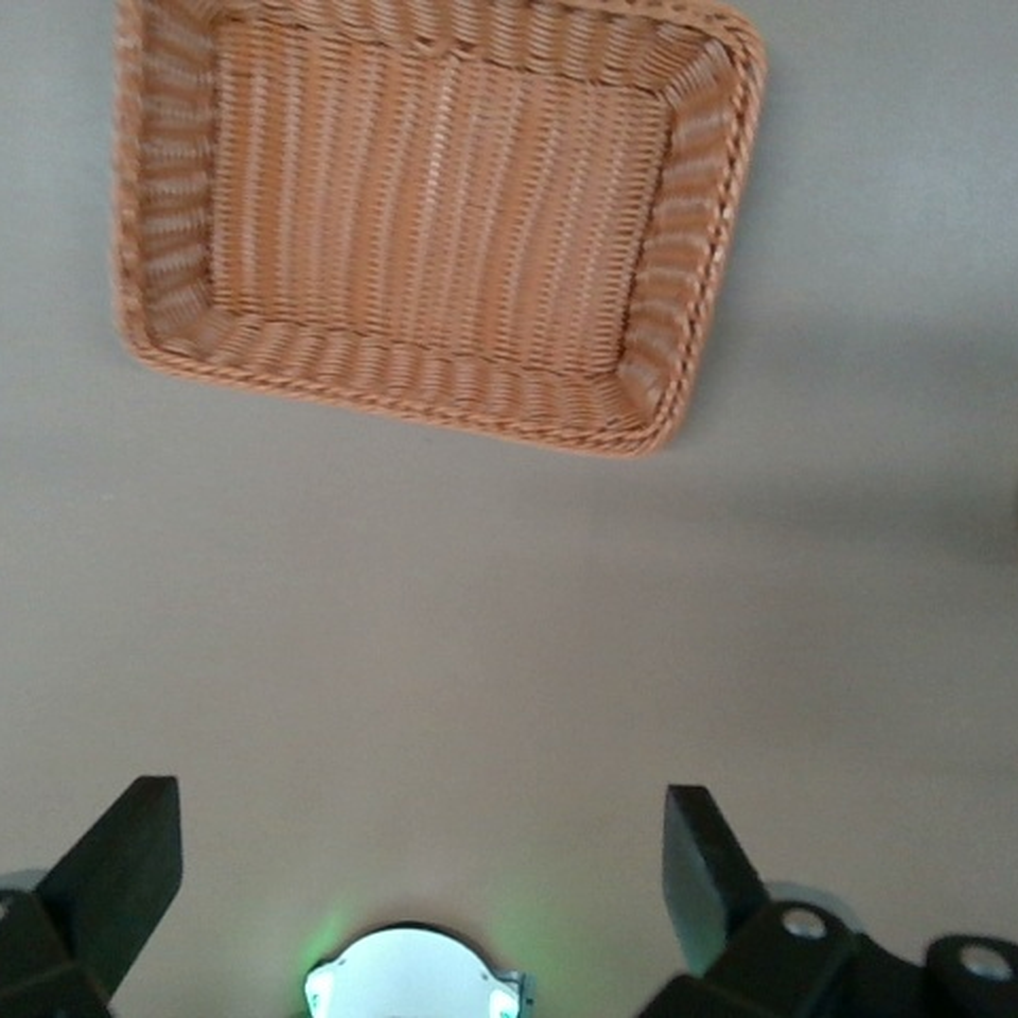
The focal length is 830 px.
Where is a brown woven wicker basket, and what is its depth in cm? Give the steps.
Position in the image: (418, 211)
Endpoints: (117, 227), (730, 227)
Apparent size = 730 - 117 = 613 px
True size ≈ 34.4 cm
Distance = focal length × true size / apparent size = 830 × 34.4 / 613 = 46.6 cm
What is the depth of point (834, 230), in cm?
50.4
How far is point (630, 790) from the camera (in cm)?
64.3
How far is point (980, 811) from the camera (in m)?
0.634
